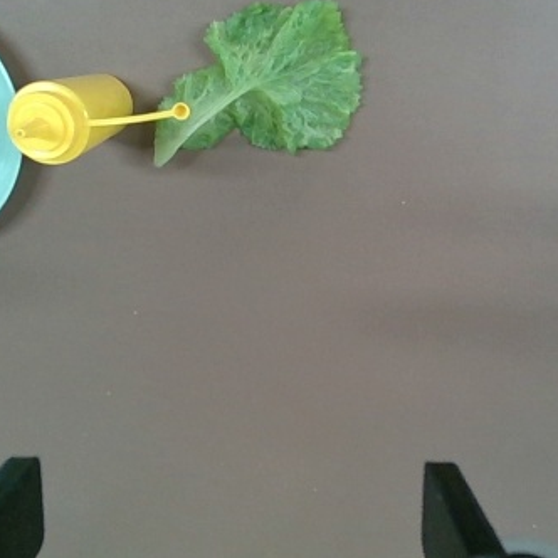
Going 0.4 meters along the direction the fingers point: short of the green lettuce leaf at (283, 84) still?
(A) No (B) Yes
(A)
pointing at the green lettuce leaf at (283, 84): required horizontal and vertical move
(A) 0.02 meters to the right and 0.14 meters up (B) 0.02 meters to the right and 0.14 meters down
(A)
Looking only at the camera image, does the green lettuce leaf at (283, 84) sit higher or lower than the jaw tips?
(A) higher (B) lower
(A)
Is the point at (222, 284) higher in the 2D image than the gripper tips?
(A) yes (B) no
(A)
